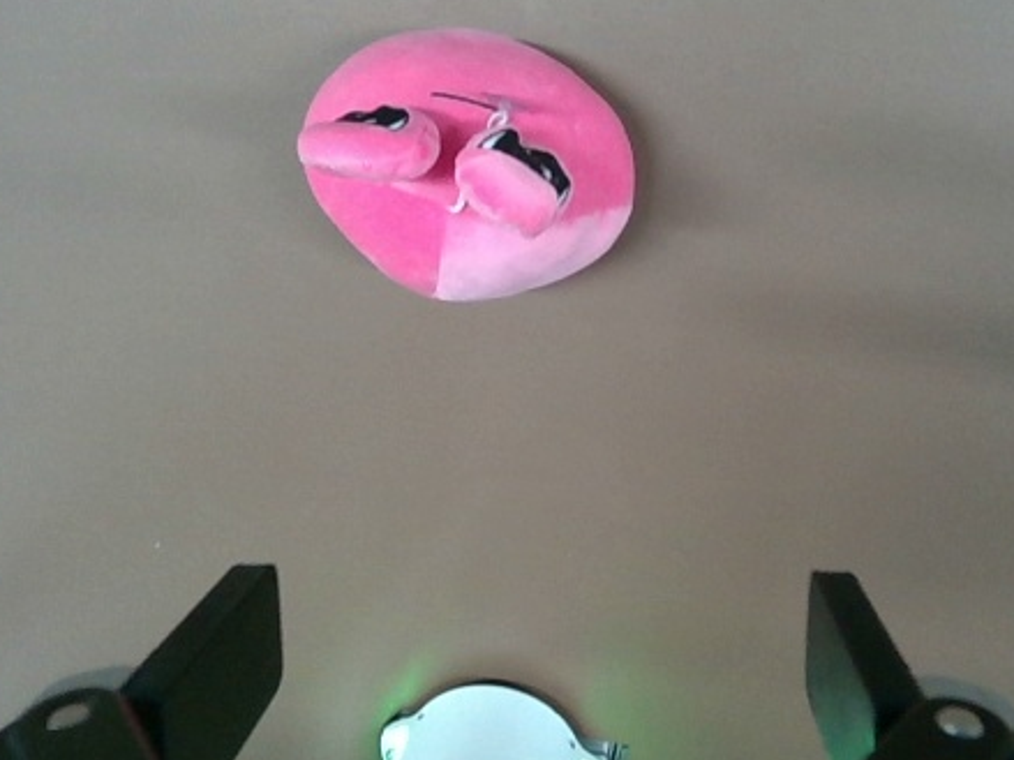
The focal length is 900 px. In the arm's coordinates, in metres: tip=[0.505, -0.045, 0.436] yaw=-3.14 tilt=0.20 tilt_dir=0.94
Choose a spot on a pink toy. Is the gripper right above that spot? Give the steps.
Pink toy: at (463, 158)
Going straight down, the gripper lands at: (661, 225)
Error right in the image ≈ -0.079 m
Error up in the image ≈ 0.061 m
Image right, in the arm's axes = (cos(yaw), sin(yaw)) = (cos(-3.14), sin(-3.14)) = (-1.000, -0.002)
Image up, in the arm's axes = (-sin(yaw), cos(yaw)) = (0.002, -1.000)
Move = error right * image right + error up * image up = -0.079 * (-1.000, -0.002) + 0.061 * (0.002, -1.000) = (0.079, -0.061) m
Goal = tip + move = (0.505, -0.045) + (0.079, -0.061) = (0.584, -0.106) m
Length of the move = sqrt(0.079^2 + (-0.061)^2) = 0.100 m
Lined up (within 0.02 m)? 0.100 >= 0.02, so no
